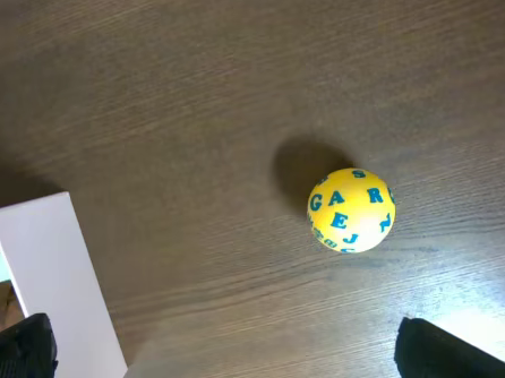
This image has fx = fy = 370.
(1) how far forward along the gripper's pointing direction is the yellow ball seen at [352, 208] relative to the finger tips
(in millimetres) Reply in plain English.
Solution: The forward offset of the yellow ball seen at [352, 208] from the gripper's fingertips along the gripper's pointing direction is 164 millimetres.
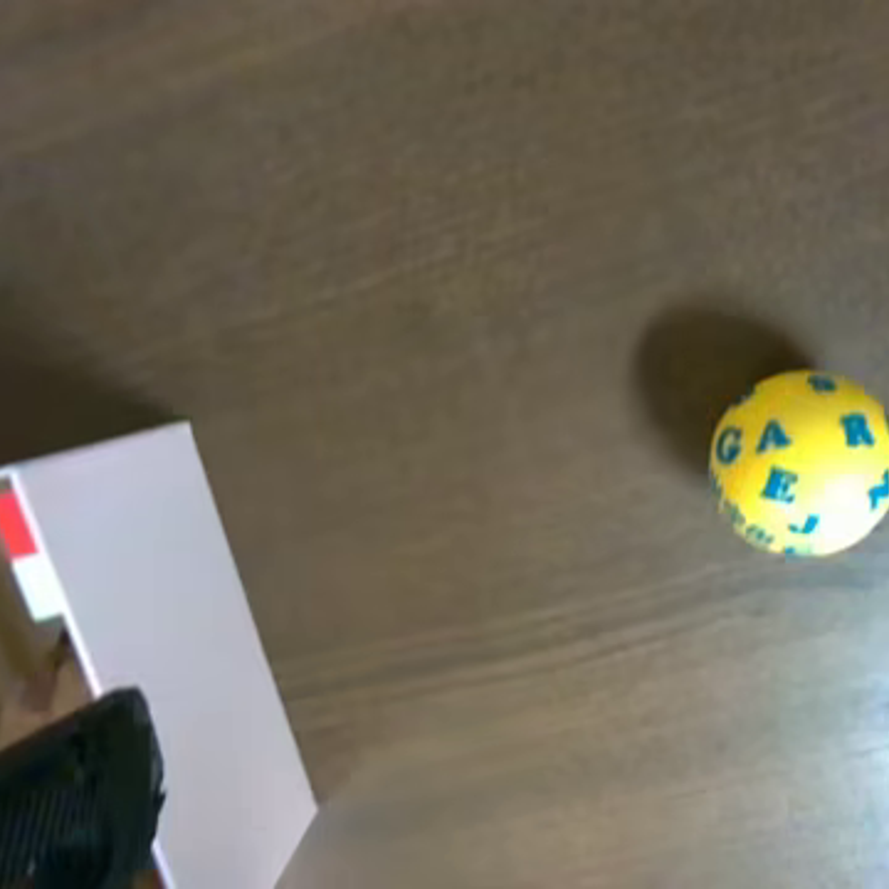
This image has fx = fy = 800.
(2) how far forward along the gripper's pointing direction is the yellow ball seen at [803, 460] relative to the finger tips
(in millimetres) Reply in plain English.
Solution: The forward offset of the yellow ball seen at [803, 460] from the gripper's fingertips along the gripper's pointing direction is 164 millimetres.
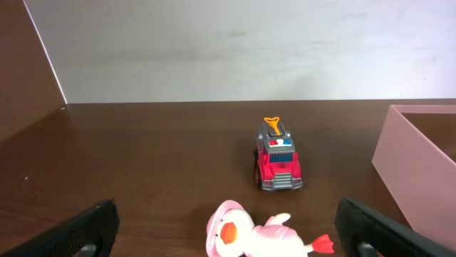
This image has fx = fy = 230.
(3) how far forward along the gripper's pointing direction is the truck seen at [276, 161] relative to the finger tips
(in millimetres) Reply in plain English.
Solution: The forward offset of the truck seen at [276, 161] from the gripper's fingertips along the gripper's pointing direction is 205 millimetres.
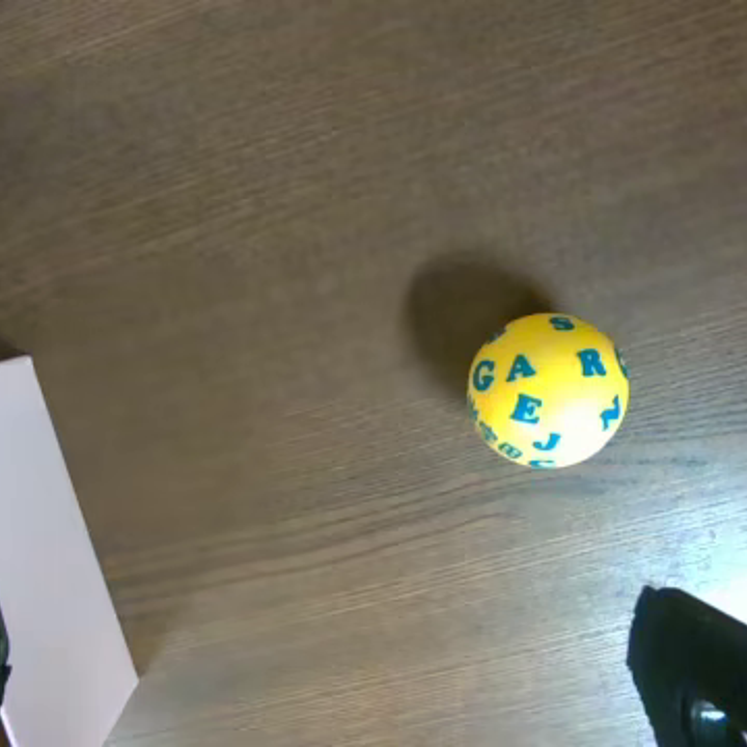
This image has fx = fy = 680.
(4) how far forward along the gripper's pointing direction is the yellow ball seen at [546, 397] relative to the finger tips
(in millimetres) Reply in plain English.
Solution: The forward offset of the yellow ball seen at [546, 397] from the gripper's fingertips along the gripper's pointing direction is 163 millimetres.
